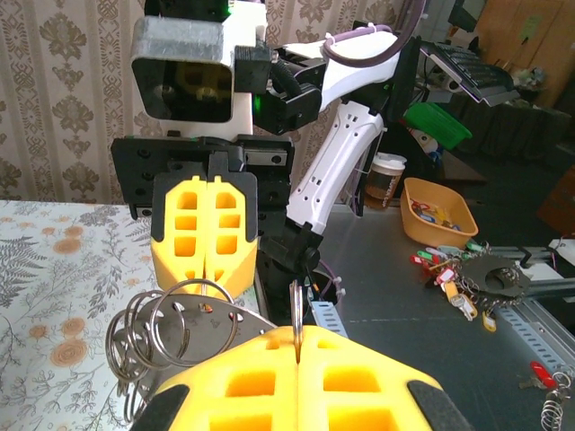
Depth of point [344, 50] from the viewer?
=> 37.9 cm
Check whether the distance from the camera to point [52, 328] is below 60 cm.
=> Yes
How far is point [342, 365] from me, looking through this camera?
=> 7.1 cm
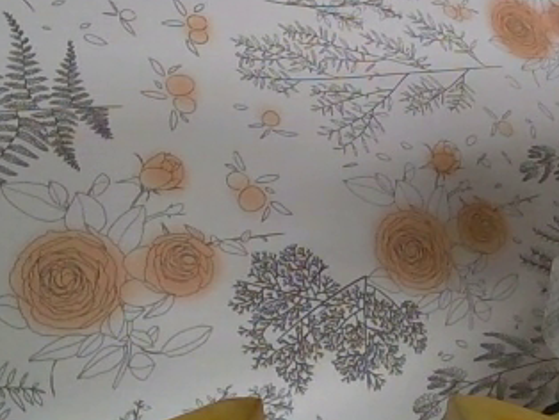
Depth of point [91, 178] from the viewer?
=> 28.3 cm
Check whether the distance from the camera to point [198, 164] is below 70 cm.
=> Yes
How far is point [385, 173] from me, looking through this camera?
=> 32.8 cm
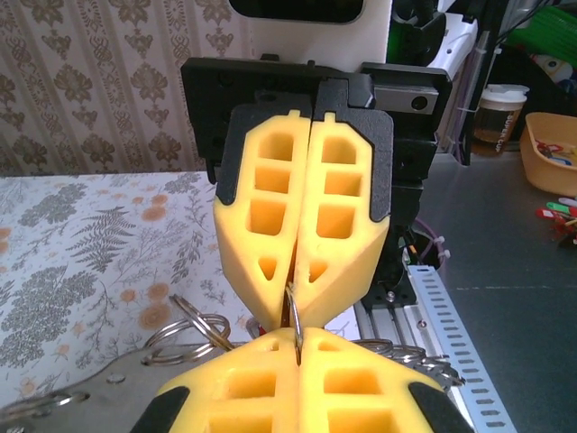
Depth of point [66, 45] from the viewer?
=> 61.3 cm
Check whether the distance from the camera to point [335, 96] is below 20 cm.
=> Yes
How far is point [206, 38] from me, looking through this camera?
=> 61.5 cm
